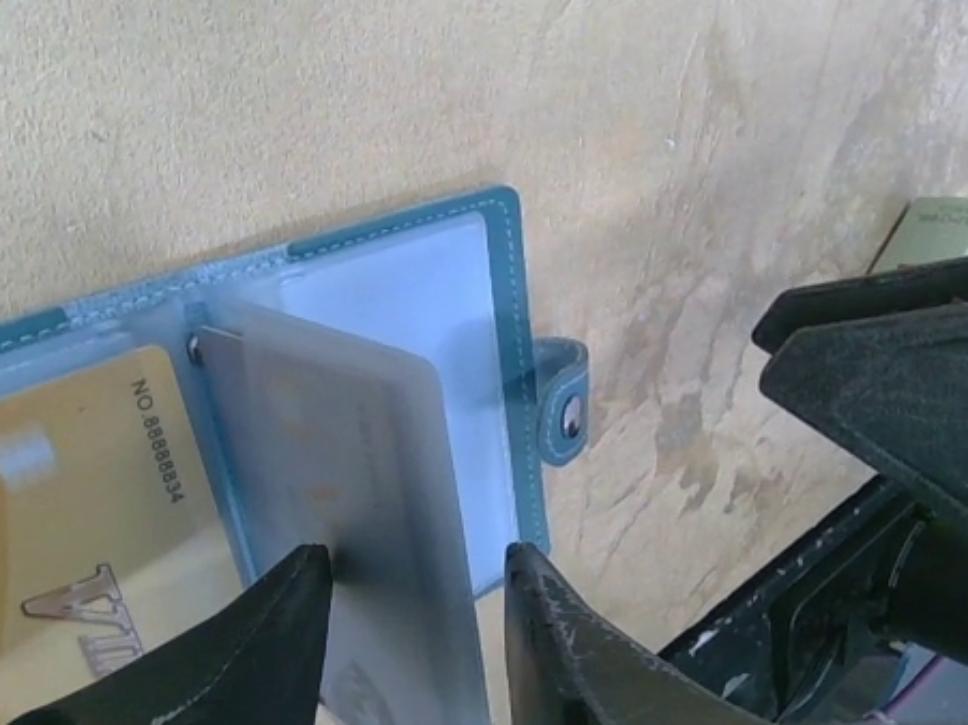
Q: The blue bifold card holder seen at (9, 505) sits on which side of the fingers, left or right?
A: Left.
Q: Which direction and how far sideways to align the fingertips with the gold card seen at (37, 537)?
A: 6.7 cm left.
